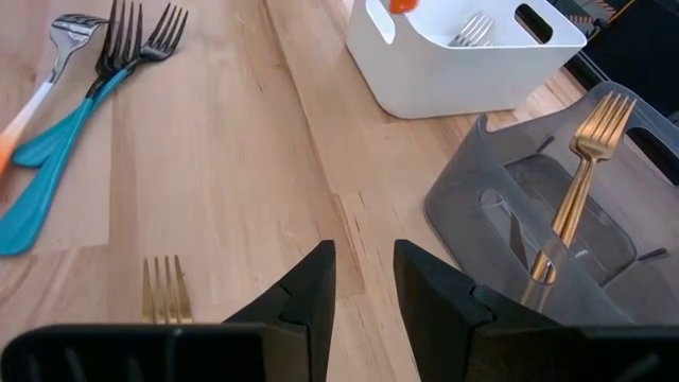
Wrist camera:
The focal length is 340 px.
Please tell me the depth of point (107, 205) as seen from the camera. Answer in a sentence. Answer: The depth is 203 mm.
What distance is the gold fork located at (164, 289) from the camera at? Tell me briefly. Answer: 186 mm, roughly.
Determine whether point (636, 81) is positioned farther from the camera than point (135, 79). (Y/N) Answer: Y
How far does point (447, 350) lie from the point of view of this shot? Answer in a sentence. Answer: I'd estimate 70 mm.
how far is it point (636, 81) to the gold fork located at (164, 289)
Answer in a sentence. Answer: I get 2648 mm.
Between point (447, 350) and point (486, 84), what's the distance? Answer in a sentence. Answer: I'd say 295 mm.
